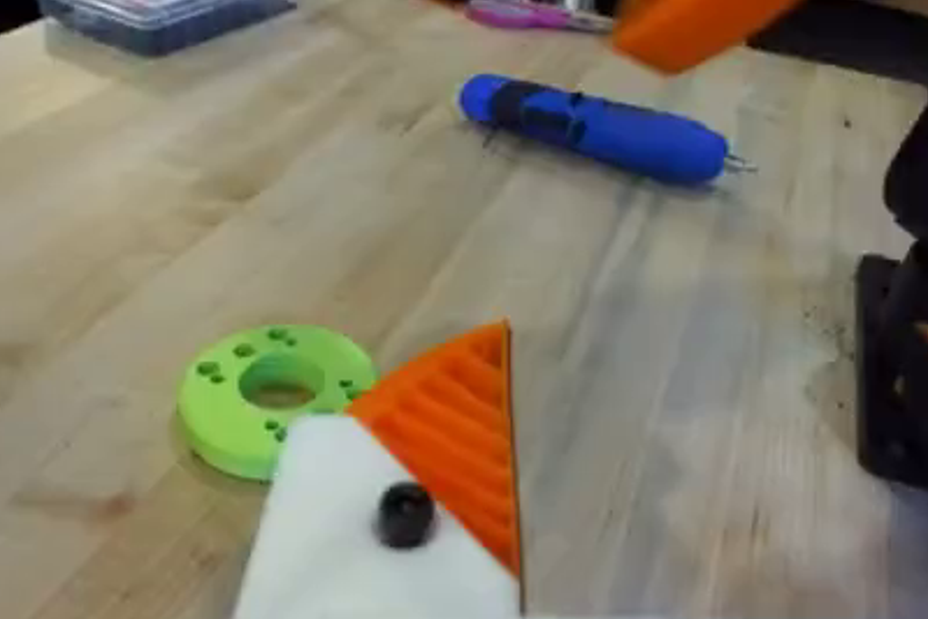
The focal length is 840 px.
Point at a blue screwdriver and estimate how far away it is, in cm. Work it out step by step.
Location: (590, 126)
Opposite edges: (458, 95), (726, 162)
Size in pixels = sqrt((726 - 458)**2 + (162 - 95)**2) = 276 px
Actual size ~ 20.8 cm
Depth = focal length * actual size / size in pixels = 840 * 20.8 / 276 = 63.3 cm
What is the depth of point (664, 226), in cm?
57.1
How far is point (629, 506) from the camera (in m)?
0.372
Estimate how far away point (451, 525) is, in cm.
13.0
